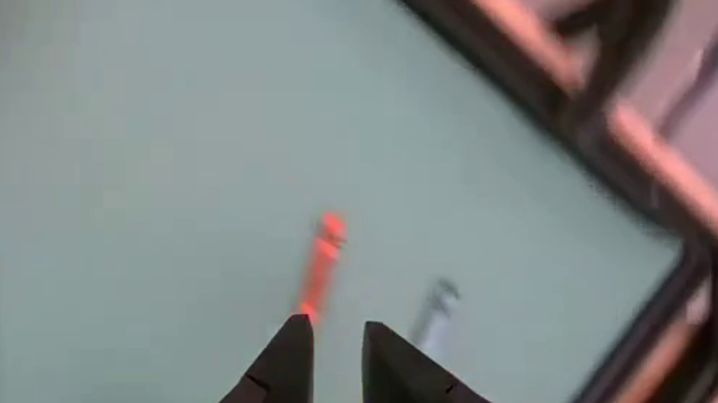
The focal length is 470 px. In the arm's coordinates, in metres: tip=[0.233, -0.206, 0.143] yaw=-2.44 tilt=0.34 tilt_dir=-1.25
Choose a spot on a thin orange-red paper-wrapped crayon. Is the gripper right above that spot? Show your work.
Thin orange-red paper-wrapped crayon: pixel (319, 268)
Where the gripper would land: (285, 285)
Error right in the picture ≈ 0.017 m
Error up in the picture ≈ 0.008 m
Picture right, in the arm's axes = (cos(yaw), sin(yaw)) = (cos(-2.44), sin(-2.44)) = (-0.764, -0.645)
Picture up, in the arm's axes = (-sin(yaw), cos(yaw)) = (0.645, -0.764)
Move = error right * picture right + error up * picture up = 0.017 * (-0.764, -0.645) + 0.008 * (0.645, -0.764) = (-0.008, -0.017) m
New position = tip + move = (0.233, -0.206) + (-0.008, -0.017) = (0.225, -0.223) m
Distance to move = sqrt((-0.008)^2 + (-0.017)^2) = 0.019 m
Lined up (within 0.02 m)? 0.019 < 0.02, so yes
